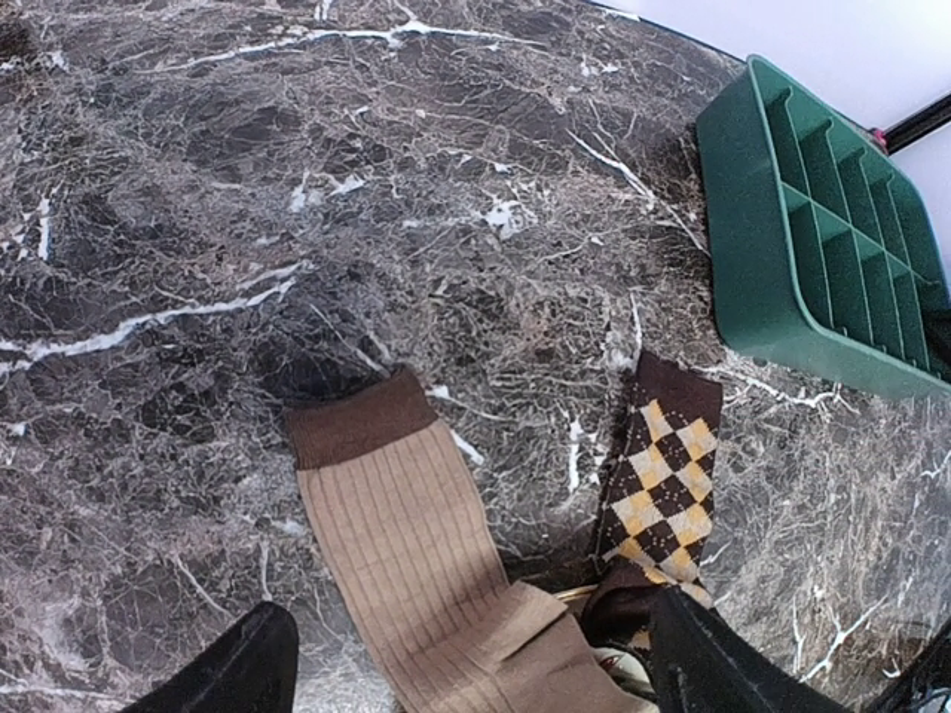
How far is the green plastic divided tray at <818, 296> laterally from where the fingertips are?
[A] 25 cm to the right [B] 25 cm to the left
[A] 25 cm to the right
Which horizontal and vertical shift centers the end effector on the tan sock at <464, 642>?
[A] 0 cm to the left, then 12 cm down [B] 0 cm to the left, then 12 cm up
[A] 0 cm to the left, then 12 cm down
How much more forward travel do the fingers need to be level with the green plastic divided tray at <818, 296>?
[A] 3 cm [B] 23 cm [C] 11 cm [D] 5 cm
[B] 23 cm
